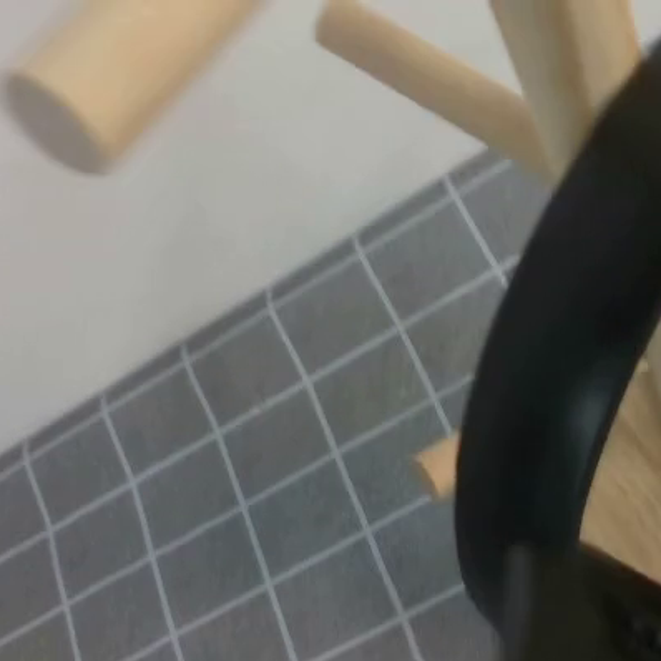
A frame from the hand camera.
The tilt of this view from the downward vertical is 38 degrees.
